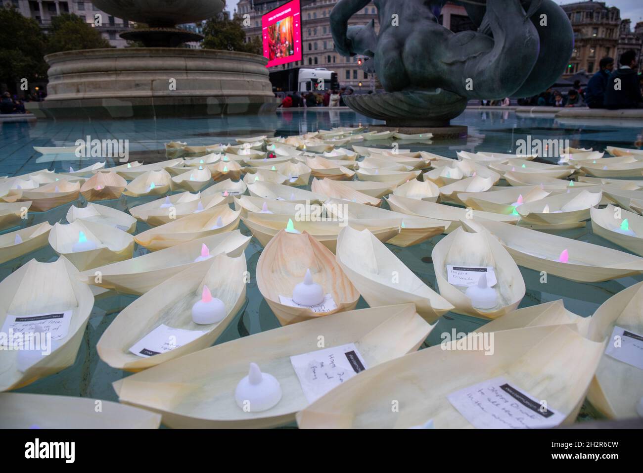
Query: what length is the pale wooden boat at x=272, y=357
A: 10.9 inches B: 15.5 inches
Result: A
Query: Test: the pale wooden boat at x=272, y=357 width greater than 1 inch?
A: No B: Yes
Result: B
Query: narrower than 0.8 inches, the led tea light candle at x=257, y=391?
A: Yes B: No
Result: B
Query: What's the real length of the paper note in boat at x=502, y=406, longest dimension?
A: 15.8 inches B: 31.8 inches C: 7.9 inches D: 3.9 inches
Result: D
